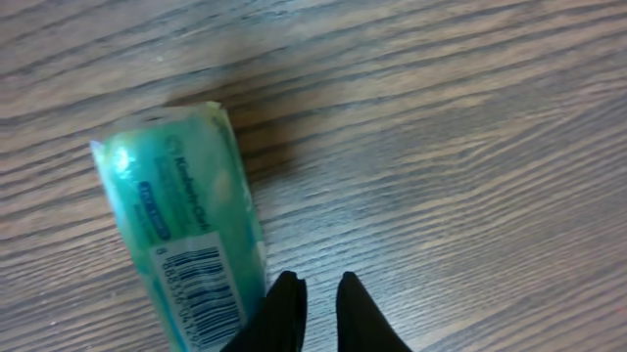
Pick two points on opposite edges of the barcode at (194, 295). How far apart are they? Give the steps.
Actual span: about 1.7 cm
Opposite edges: (169, 304), (233, 283)
Span in the image = sqrt((233 - 169)^2 + (304 - 283)^2) = 67 px
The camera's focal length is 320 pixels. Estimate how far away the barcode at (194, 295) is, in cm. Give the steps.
Depth = focal length * actual span / span in the image = 320 * 1.7 / 67 = 8.1 cm
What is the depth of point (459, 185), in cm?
13.9
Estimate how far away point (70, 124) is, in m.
0.11
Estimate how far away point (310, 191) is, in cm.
13.0
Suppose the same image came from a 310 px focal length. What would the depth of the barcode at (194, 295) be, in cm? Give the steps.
Depth = focal length * actual span / span in the image = 310 * 1.7 / 67 = 7.9 cm
